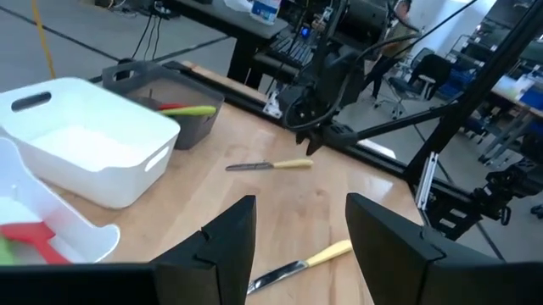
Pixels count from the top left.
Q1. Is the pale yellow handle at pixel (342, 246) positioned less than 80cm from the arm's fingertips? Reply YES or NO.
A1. YES.

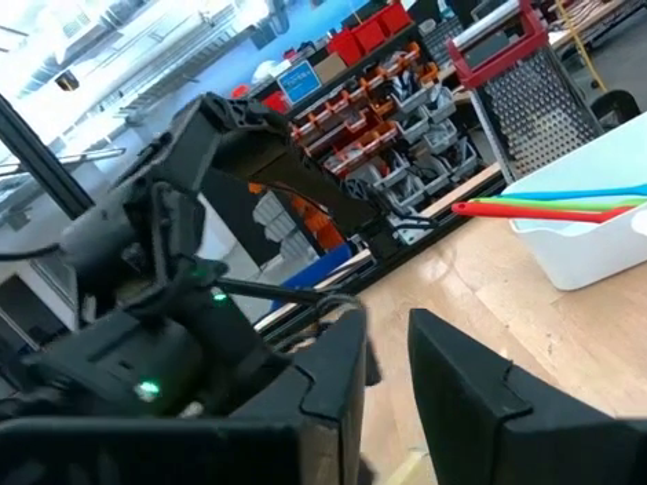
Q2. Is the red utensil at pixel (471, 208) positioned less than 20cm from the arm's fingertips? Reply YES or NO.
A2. NO.

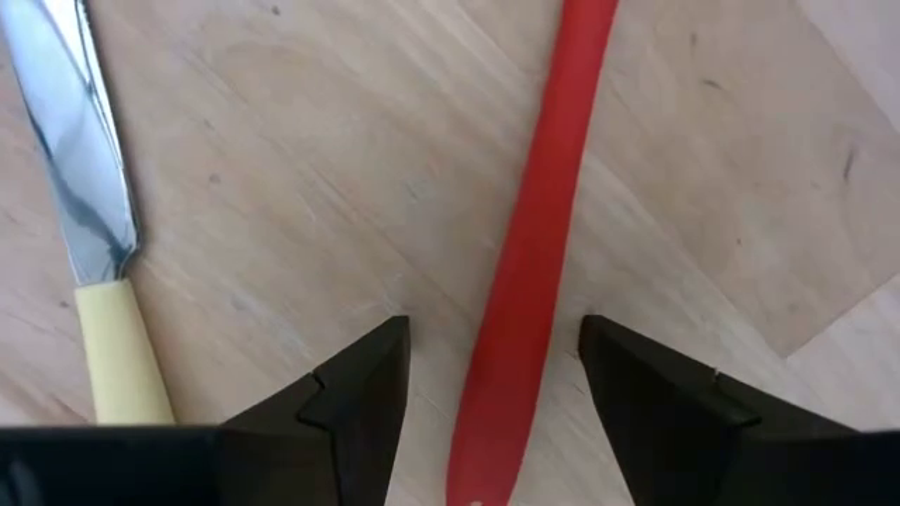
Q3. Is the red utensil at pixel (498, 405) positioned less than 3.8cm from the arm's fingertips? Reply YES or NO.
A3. YES.

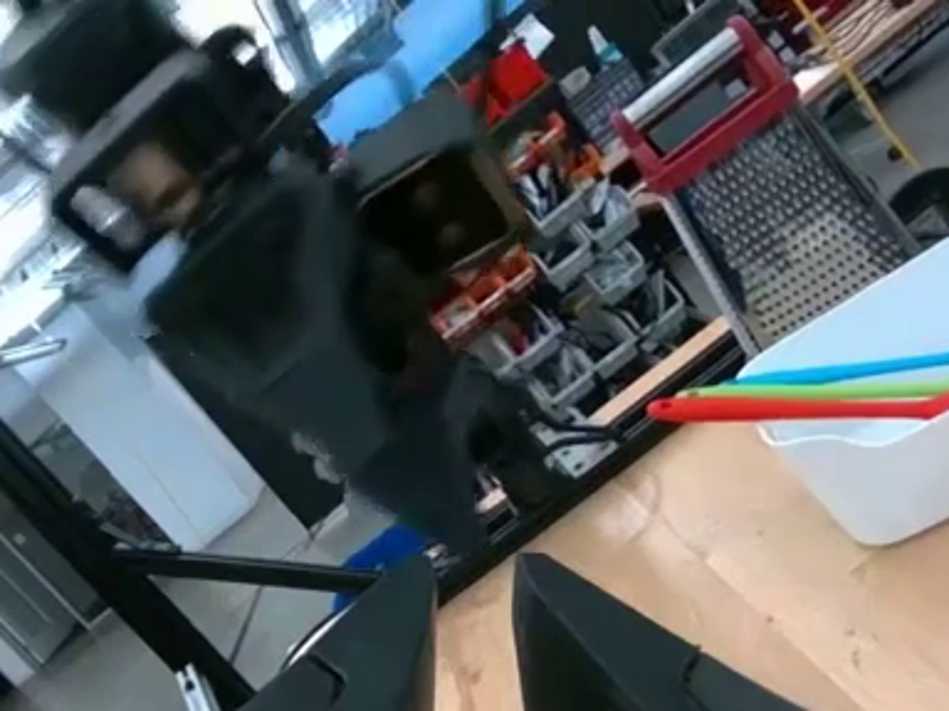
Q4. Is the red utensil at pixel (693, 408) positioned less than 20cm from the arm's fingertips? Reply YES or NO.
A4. NO.

